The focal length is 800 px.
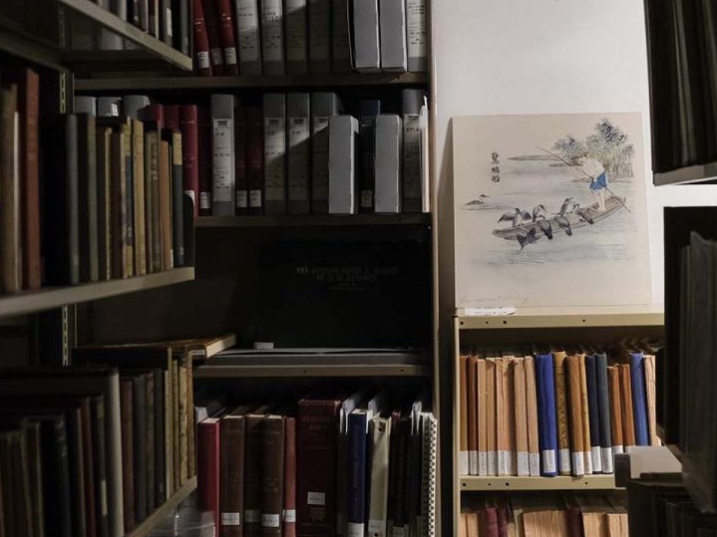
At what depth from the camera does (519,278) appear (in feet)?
7.89

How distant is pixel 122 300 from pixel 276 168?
0.75 m

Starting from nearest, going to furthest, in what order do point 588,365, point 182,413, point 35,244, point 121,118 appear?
point 35,244 → point 121,118 → point 182,413 → point 588,365

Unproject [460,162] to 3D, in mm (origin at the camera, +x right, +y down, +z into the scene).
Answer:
(314, -326, 2437)

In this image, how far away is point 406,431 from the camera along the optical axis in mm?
2065

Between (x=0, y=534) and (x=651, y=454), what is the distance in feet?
3.42

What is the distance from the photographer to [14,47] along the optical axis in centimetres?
142

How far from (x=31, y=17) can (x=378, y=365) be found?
48.5 inches

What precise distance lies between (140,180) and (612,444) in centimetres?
146

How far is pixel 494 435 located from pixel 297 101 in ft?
3.47

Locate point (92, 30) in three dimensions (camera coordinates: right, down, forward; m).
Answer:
(-0.42, -0.38, 1.29)

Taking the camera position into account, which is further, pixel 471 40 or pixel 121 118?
pixel 471 40

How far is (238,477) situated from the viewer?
6.98ft

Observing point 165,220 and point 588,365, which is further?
point 588,365

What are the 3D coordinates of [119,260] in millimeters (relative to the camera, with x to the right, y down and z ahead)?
(-363, -13, 1250)

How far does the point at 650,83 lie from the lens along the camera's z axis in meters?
1.22

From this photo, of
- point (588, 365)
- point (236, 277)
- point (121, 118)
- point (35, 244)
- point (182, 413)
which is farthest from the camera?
point (236, 277)

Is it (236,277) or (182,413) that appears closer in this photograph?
(182,413)

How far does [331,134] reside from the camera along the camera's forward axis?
209 centimetres

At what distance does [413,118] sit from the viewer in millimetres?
2111

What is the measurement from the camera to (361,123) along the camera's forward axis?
7.07ft

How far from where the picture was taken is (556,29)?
2.44 metres

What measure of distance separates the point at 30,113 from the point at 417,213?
3.99 ft
